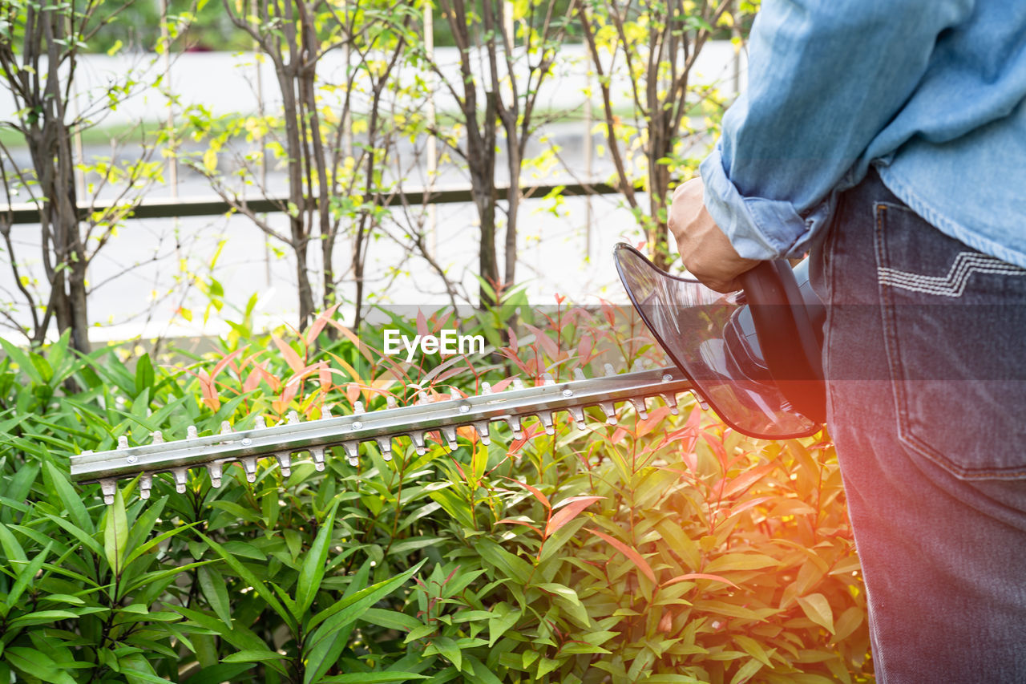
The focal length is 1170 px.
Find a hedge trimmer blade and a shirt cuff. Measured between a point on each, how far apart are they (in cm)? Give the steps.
Hedge trimmer blade: pixel (373, 426), depth ≈ 107.4 cm
Shirt cuff: pixel (757, 216), depth ≈ 83.7 cm
Gap across the image ≈ 34.5 cm
Depth gap = 107.4 − 83.7 = 23.7 cm
Straight-line distance = √(gap across the image² + depth gap²) = √(34.5² + 23.7²) = 41.9 cm
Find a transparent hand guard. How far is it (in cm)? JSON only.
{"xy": [708, 348], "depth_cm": 104.2}
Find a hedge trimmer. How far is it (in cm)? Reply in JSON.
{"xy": [681, 317], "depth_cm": 105.1}
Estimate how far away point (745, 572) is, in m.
1.236
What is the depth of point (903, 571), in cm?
85.8
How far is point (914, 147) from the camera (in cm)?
80.4
